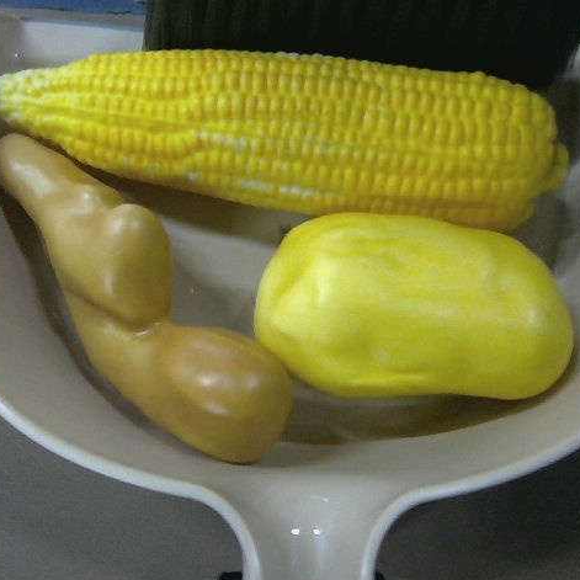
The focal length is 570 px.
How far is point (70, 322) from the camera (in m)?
0.196
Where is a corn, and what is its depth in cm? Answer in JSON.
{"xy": [306, 134], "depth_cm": 17.1}
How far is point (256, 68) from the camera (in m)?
0.175
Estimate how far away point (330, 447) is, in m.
0.179
